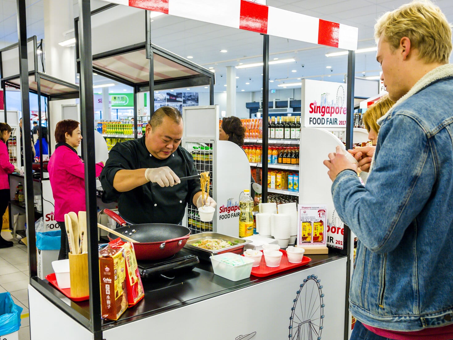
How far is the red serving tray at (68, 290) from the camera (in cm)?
189.0
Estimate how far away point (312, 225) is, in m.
2.57
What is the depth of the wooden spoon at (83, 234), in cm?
166.4
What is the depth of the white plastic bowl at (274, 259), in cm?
220.3
